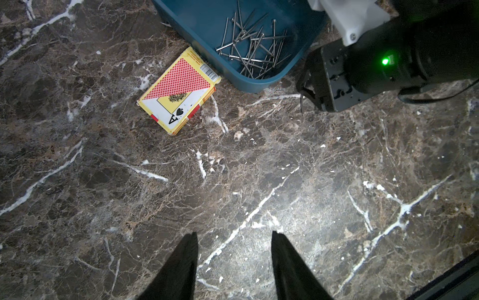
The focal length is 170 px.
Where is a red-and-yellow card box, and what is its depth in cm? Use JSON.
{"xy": [178, 90], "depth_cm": 24.3}
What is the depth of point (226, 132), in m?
0.262
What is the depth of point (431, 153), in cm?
28.1
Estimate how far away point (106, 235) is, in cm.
24.1
